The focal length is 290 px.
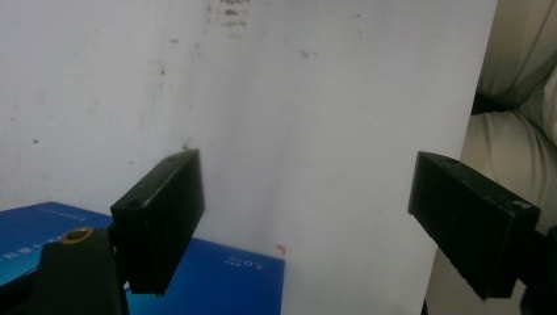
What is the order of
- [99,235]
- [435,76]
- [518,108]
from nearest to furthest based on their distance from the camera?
1. [99,235]
2. [435,76]
3. [518,108]

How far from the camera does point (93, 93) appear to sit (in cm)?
27.7

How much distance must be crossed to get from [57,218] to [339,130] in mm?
264

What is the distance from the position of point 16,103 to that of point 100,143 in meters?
0.095

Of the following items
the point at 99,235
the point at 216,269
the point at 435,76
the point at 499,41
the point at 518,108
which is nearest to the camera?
the point at 99,235

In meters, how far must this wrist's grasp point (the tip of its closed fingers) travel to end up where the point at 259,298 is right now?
0.129

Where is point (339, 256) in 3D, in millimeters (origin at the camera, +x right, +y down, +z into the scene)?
(59, 95, 271)

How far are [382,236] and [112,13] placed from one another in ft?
1.104

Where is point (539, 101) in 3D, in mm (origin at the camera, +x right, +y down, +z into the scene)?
(351, -74, 378)

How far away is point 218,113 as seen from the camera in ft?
0.889

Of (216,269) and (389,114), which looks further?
(389,114)

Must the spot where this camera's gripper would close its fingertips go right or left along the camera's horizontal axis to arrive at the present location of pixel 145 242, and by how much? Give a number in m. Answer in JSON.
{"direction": "left", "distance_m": 0.042}

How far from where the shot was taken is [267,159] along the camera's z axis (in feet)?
0.888

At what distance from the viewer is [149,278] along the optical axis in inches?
2.80

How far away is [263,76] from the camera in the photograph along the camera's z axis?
267mm

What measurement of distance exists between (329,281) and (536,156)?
0.320 meters

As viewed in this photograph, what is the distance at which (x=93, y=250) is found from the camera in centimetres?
6.0

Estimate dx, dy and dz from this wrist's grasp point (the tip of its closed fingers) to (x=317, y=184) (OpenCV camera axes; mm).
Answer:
(27, 19, 157)

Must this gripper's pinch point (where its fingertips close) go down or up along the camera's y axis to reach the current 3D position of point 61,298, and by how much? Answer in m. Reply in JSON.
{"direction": "down", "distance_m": 0.018}

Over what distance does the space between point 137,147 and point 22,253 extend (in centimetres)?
12.2

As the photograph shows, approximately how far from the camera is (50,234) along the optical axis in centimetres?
21.6

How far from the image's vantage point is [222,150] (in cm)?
27.2

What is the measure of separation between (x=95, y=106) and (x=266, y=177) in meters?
0.182

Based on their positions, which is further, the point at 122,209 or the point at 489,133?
the point at 489,133

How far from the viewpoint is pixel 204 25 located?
268 mm

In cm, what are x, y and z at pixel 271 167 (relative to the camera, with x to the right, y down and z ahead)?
(-0.6, 1.0, 27.1)
